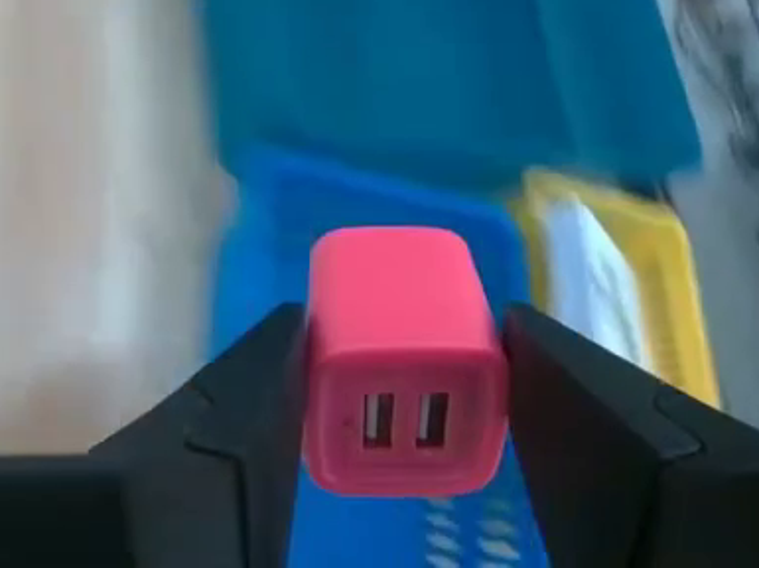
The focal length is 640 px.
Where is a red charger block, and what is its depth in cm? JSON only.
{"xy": [409, 363], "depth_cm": 9.2}
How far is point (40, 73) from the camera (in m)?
0.218
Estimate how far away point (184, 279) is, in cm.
22.6
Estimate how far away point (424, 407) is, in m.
0.096
